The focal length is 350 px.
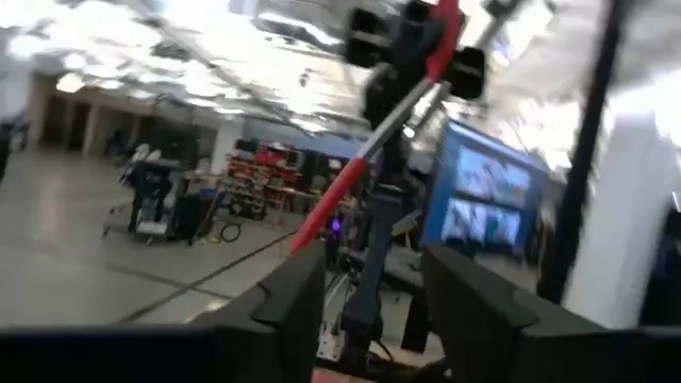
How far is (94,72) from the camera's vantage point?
14.936ft

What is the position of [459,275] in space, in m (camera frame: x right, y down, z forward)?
(0.027, 0.019, 0.080)

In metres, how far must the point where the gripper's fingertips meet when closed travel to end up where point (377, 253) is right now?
0.61

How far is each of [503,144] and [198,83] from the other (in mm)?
4414

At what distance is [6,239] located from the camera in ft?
8.64

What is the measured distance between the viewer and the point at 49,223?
3.04m

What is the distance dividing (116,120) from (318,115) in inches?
109.64

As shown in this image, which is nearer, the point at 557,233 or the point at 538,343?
the point at 538,343

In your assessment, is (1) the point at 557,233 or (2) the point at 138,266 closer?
(1) the point at 557,233

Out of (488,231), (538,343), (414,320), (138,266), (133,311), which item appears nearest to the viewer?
(538,343)

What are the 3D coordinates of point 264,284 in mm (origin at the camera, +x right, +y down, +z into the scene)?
(-17, 20, 75)

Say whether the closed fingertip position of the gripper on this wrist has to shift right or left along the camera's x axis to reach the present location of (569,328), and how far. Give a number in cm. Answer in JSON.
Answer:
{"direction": "right", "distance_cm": 2.7}

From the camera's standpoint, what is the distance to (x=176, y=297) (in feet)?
7.59

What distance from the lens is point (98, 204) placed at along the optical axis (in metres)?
3.74

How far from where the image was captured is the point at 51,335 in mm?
36

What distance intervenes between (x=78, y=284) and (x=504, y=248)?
2.56 meters

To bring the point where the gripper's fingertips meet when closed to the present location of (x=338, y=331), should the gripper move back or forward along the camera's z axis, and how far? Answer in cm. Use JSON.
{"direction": "forward", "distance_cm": 60.9}

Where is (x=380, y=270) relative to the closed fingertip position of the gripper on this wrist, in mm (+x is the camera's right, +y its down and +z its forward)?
(66, 137, 596)

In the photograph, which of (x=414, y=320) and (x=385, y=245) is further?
(x=414, y=320)

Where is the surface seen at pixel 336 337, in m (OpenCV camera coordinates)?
(-0.013, 0.290, 0.697)

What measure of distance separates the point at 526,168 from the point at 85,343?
1.28 m

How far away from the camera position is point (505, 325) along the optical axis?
0.199ft

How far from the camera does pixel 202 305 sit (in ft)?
7.45

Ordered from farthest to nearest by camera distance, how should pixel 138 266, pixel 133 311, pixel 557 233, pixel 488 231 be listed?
1. pixel 138 266
2. pixel 133 311
3. pixel 488 231
4. pixel 557 233

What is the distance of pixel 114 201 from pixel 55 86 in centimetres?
196.7

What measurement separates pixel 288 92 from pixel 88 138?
111.67 inches

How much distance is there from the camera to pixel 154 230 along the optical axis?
3.35 meters
